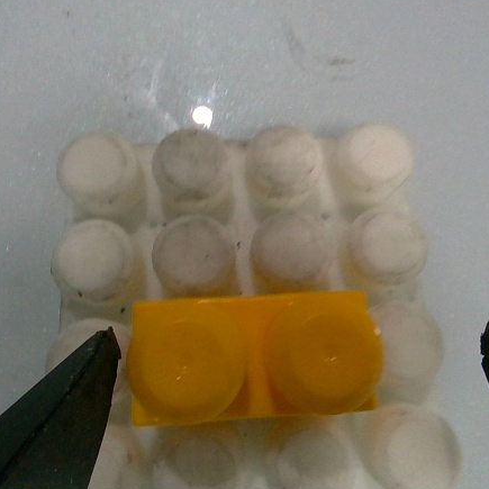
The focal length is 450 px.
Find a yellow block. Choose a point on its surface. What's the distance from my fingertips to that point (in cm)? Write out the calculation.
Where the fingertips would meet: pixel (286, 323), depth ≈ 10.2 cm
Yellow block: pixel (281, 354), depth ≈ 10.3 cm
Ahead = object depth − fingertip depth = 10.3 − 10.2 = 0.1 cm
Right of the fingertips ≈ -0.1 cm
Down from the fingertips ≈ 0.7 cm
Distance = √(ahead² + right² + down²) = √(0.1² + (-0.1)² + 0.7²) = 0.7 cm
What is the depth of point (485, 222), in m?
0.20
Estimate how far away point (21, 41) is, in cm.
21.0
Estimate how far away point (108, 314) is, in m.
0.15
